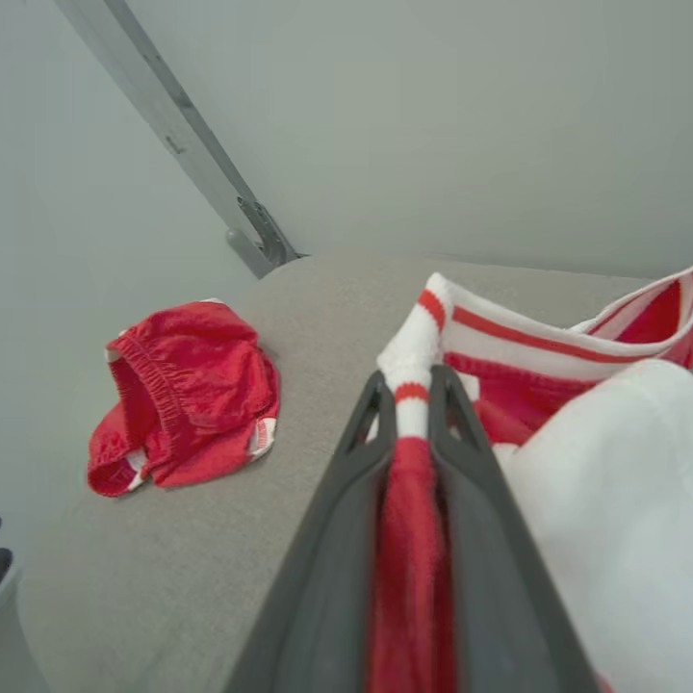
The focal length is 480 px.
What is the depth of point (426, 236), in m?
0.88
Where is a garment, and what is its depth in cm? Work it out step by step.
Position in the image: (188, 426)
Edges: (164, 310), (191, 483)
Span in the image = √((191 − 164)² + (483 − 310)²) = 175 px
Physical span ≈ 15.6 cm
Distance from the camera = focal length × physical span / span in the image = 480 × 15.6 / 175 = 42.8 cm
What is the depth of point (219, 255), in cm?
109.8
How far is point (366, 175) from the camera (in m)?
0.85
